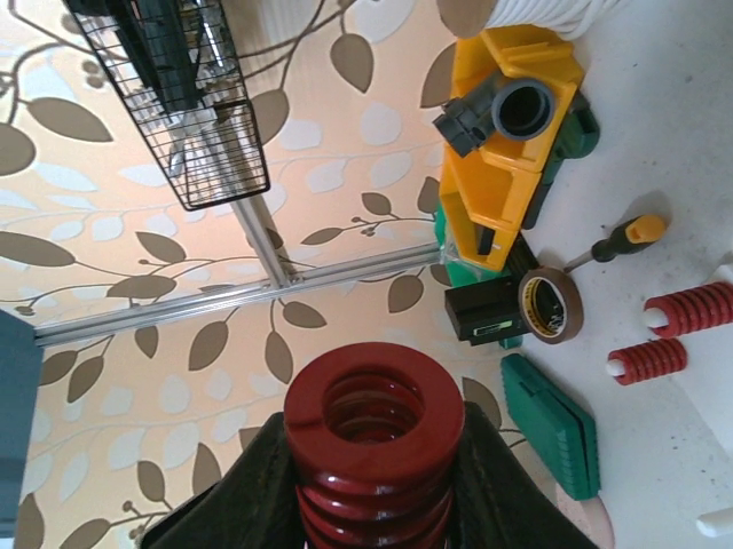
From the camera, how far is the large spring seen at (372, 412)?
9.4 centimetres, roughly.
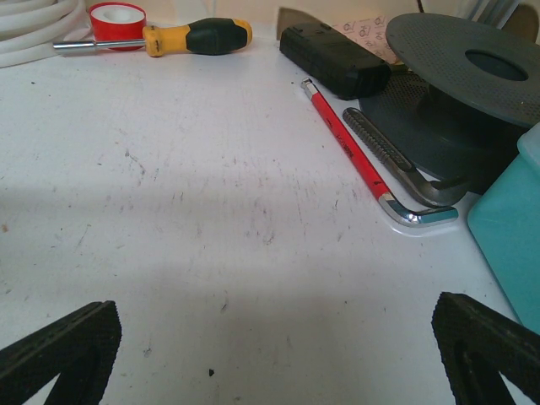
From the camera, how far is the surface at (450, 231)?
22.5 centimetres, roughly.
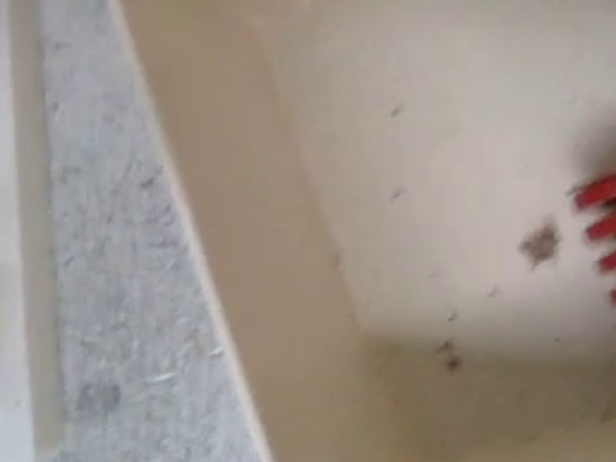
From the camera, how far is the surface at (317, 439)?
20.6 centimetres, roughly.
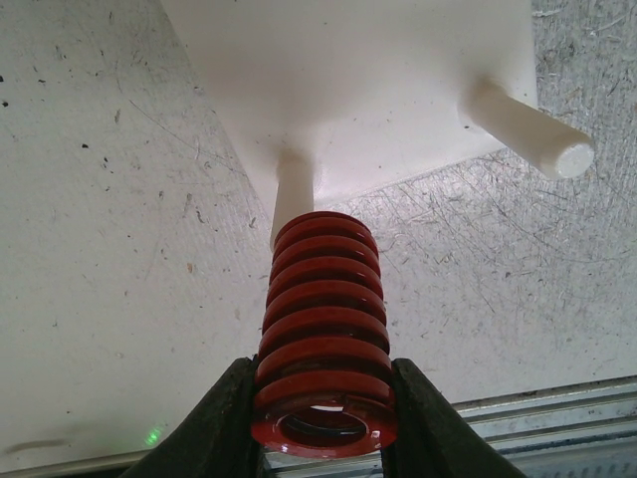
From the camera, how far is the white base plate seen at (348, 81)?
14.5 centimetres, roughly.
